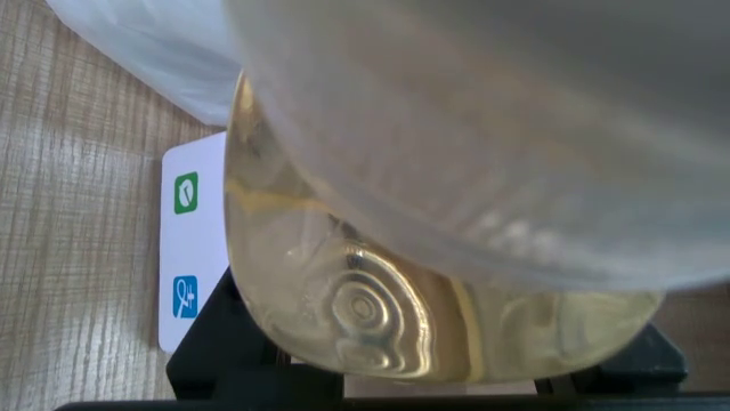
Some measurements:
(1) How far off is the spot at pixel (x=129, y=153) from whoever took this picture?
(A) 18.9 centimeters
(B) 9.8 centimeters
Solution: (A)
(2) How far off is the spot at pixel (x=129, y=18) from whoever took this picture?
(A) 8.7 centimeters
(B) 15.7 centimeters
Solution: (B)
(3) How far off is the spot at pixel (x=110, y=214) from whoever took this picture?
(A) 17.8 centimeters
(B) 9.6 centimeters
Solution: (A)
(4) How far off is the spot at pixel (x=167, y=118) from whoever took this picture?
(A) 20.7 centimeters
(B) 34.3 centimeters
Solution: (A)
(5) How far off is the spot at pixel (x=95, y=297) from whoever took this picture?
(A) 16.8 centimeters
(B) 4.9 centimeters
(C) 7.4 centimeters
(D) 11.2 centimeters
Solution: (A)
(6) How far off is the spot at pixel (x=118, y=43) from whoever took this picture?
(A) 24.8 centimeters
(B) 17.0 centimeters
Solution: (B)
